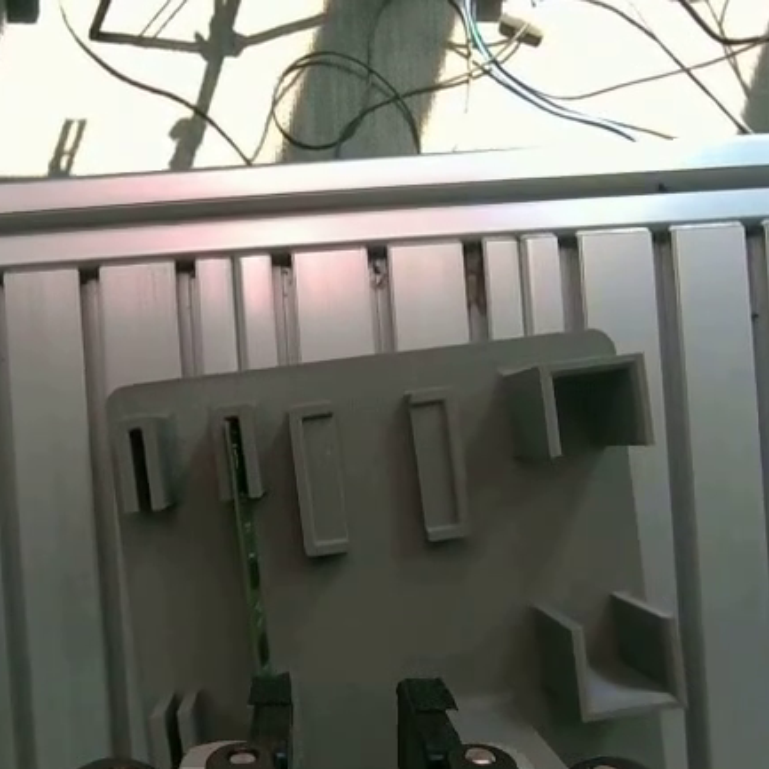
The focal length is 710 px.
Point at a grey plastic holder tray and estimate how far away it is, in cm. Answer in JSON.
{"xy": [443, 510], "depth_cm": 27.1}
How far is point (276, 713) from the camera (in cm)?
13.8
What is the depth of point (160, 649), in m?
0.279
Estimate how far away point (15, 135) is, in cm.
108.6
